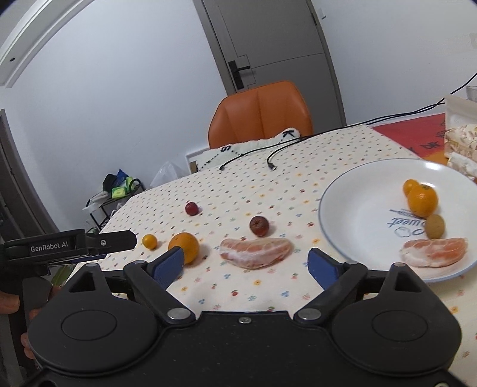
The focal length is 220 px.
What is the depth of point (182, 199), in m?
0.47
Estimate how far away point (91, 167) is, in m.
1.83
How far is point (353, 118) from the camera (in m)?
1.51
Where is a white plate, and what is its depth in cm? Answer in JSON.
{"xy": [366, 221], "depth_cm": 23.2}
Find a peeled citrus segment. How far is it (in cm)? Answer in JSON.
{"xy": [247, 254], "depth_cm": 23.6}
